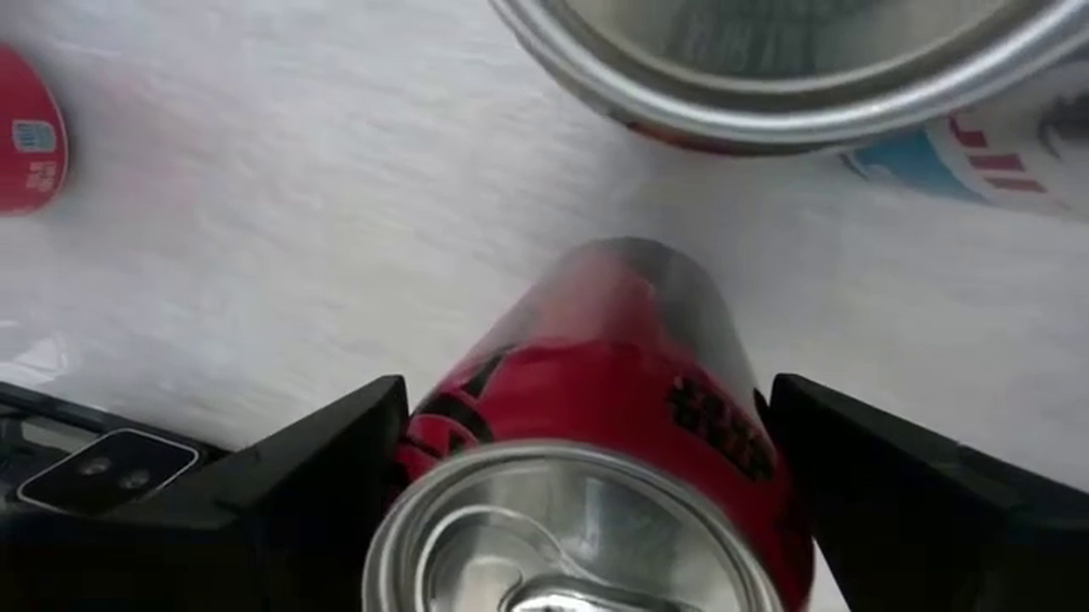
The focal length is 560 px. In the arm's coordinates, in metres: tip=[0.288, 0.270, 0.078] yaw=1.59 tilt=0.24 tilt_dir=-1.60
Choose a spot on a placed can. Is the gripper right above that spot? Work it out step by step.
Placed can: at (31, 126)
Spot straight below the gripper: (597, 400)
Offset right in the picture ≈ -0.209 m
Offset up in the picture ≈ 0.048 m
Picture right, in the arm's axes = (cos(yaw), sin(yaw)) = (cos(1.59), sin(1.59)) = (-0.019, 1.000)
Picture up, in the arm's axes = (-sin(yaw), cos(yaw)) = (-1.000, -0.019)
Move = offset right × picture right + offset up × picture up = -0.209 × (-0.019, 1.000) + 0.048 × (-1.000, -0.019) = (-0.044, -0.210) m
Target = tip + move = (0.288, 0.270) + (-0.044, -0.210) = (0.244, 0.060) m
Distance to move = √((-0.044)² + (-0.210)²) = 0.215 m
Lined up (within 0.02 m)? 0.215 ≥ 0.02, so no
